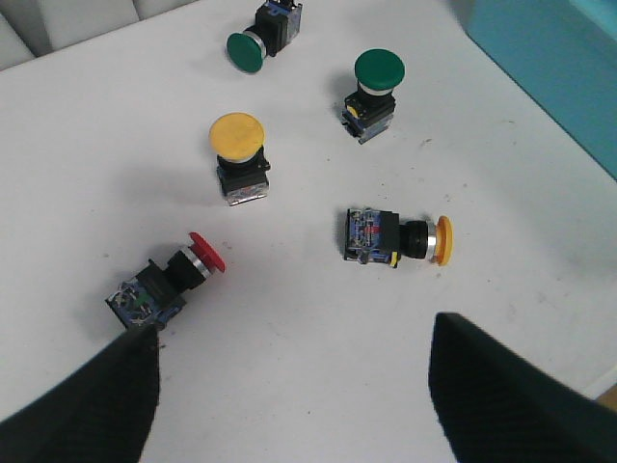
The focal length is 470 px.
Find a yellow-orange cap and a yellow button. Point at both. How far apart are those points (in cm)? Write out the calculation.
Yellow-orange cap: at (444, 245), depth ≈ 34.2 cm
Yellow button: at (236, 135), depth ≈ 32.1 cm
Gap in the image plane ≈ 16.6 cm
Depth gap = 34.2 − 32.1 = 2.1 cm
Straight-line distance = √(gap in the image plane² + depth gap²) = √(16.6² + 2.1²) = 16.7 cm
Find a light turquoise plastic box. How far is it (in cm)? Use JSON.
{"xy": [555, 45], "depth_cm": 39.0}
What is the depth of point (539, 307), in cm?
35.9
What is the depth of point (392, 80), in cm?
35.1
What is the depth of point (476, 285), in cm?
36.3
